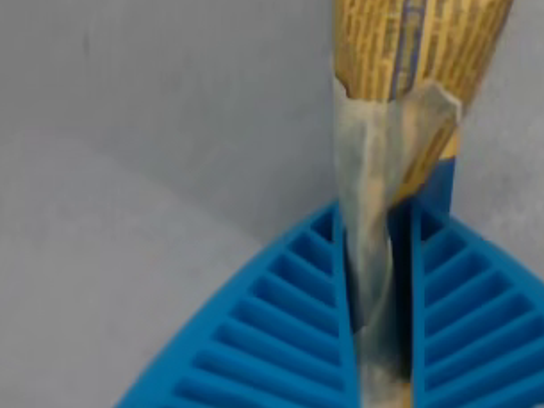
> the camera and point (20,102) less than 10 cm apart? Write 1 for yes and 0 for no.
0
